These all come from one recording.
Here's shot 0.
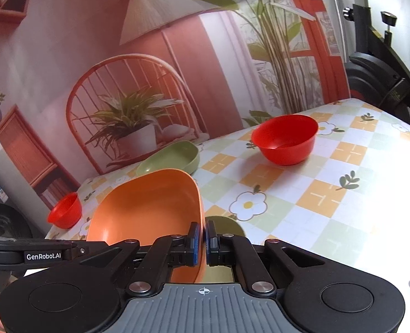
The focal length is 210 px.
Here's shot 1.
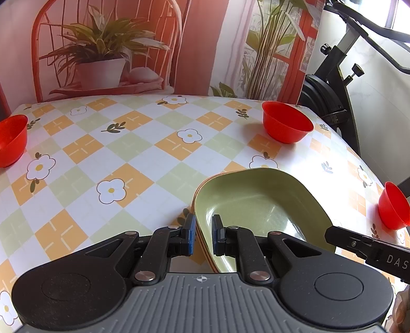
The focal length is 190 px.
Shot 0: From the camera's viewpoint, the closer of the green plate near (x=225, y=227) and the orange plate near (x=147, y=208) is the orange plate.
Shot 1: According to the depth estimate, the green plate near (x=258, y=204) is 8.7 inches from the camera.
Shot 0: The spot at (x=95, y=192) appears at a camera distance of 21.9 inches.
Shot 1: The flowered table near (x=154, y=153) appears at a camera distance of 11.4 inches.
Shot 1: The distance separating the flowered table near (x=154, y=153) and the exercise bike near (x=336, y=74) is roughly 30.9 inches.
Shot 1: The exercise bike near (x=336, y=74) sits 23.8 inches from the camera.
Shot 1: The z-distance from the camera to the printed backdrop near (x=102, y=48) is 15.2 inches.
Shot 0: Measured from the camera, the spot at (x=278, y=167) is 13.2 inches away.
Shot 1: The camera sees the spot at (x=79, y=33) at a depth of 12.5 inches.
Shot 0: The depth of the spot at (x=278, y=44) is 19.7 inches.
